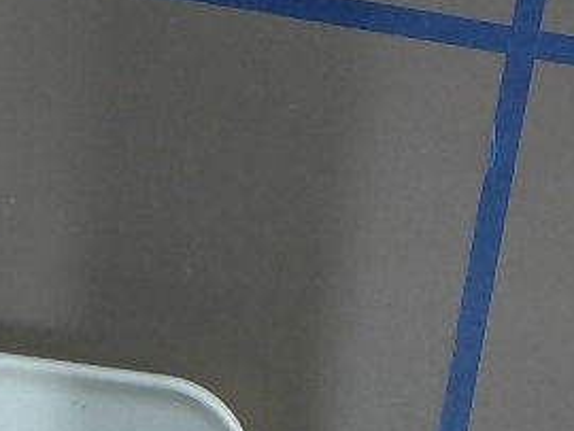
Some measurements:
[request] Let me know the depth of the point at (424, 166). [cm]
[reply] 34.1
[request] Depth of the point at (45, 83) from the viewer (cm)?
[reply] 35.7
[request] Estimate the distance from the camera to the point at (451, 366). [cm]
[reply] 34.9
[request] Range to the point at (404, 361) (cm)?
[reply] 35.2
